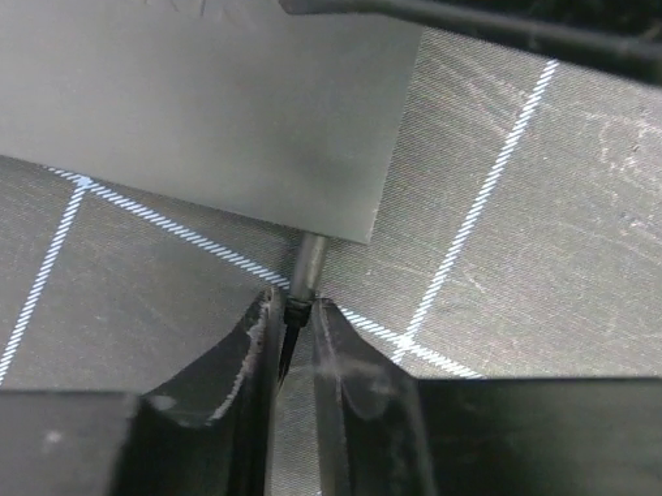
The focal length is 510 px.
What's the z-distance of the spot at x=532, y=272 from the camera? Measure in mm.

153 millimeters

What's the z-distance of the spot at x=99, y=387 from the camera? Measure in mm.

157 millimeters

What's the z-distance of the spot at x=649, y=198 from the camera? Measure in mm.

150 millimeters

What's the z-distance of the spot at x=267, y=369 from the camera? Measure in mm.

99 millimeters

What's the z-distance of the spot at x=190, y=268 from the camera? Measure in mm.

153 millimeters

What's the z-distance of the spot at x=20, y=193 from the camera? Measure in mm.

151 millimeters

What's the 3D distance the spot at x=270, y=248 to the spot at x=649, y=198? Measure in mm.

111 millimeters

